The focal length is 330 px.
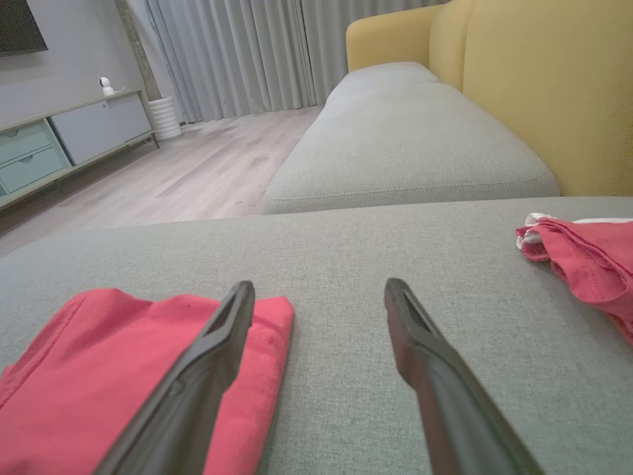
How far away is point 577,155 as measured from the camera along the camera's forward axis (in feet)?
1.801

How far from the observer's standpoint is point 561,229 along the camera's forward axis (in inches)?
10.05

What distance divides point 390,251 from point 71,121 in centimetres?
255.9

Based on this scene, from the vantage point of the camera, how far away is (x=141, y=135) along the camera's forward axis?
2.764m

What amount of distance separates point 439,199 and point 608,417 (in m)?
0.435

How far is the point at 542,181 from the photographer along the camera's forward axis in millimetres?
549

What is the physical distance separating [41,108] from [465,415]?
3.074 metres

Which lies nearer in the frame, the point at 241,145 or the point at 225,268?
the point at 225,268

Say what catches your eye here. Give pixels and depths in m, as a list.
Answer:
- garment (90, 377): 0.208 m

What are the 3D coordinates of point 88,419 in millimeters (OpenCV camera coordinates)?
(-135, 108, 179)

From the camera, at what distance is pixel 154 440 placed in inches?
2.06

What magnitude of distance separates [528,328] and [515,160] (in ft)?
1.499

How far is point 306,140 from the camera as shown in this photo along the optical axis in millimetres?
873

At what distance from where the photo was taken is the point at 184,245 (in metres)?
0.414

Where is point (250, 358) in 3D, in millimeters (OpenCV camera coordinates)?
(-43, 79, 206)

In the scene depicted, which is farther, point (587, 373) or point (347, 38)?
point (347, 38)

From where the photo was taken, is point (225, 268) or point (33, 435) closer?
point (33, 435)

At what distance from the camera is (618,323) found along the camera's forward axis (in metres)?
0.207
